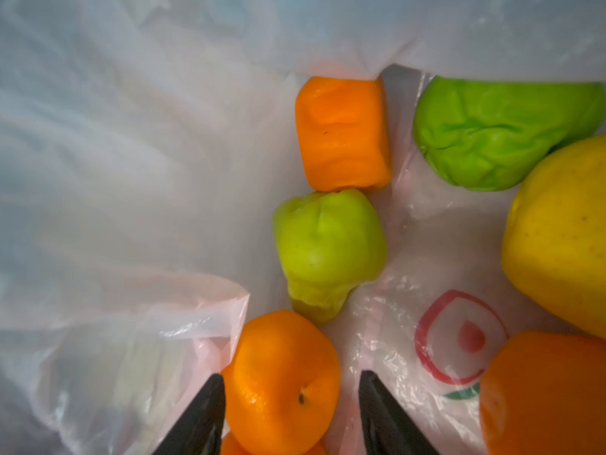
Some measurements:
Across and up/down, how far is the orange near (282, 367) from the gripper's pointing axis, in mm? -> left: 2 mm, down: 22 mm
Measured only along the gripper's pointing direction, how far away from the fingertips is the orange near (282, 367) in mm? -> approximately 25 mm
